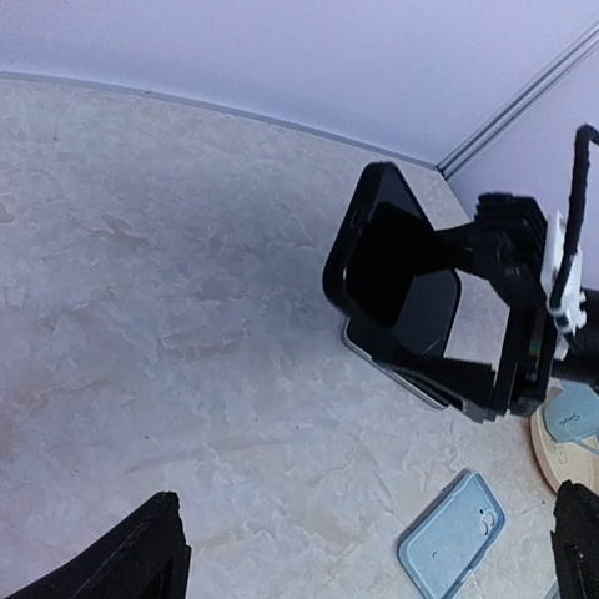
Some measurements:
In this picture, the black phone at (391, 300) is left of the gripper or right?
Right
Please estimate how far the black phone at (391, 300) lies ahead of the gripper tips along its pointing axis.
Approx. 0.128 m
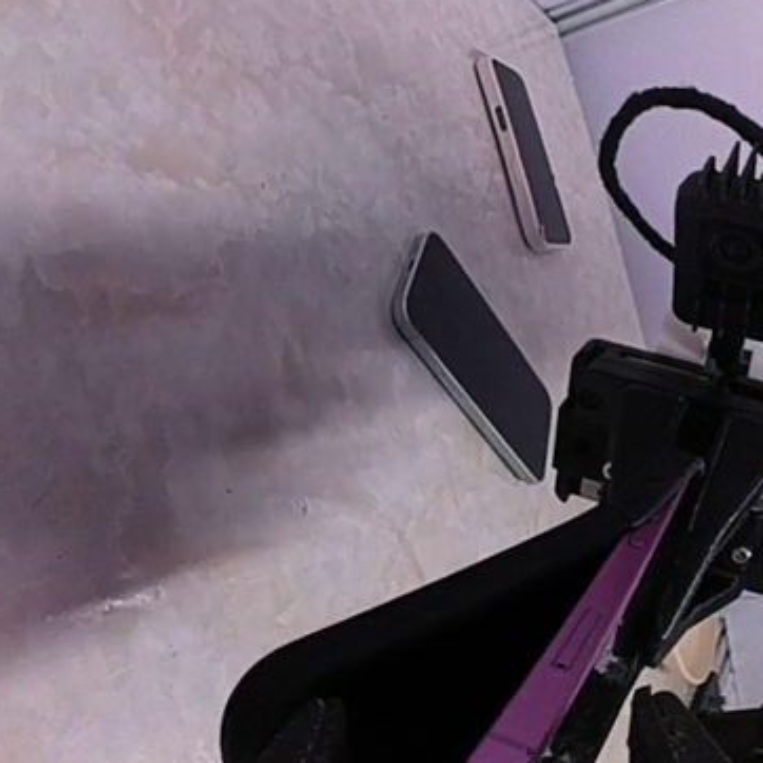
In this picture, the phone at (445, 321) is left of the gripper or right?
Left
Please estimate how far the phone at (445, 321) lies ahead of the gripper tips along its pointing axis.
Approx. 0.283 m
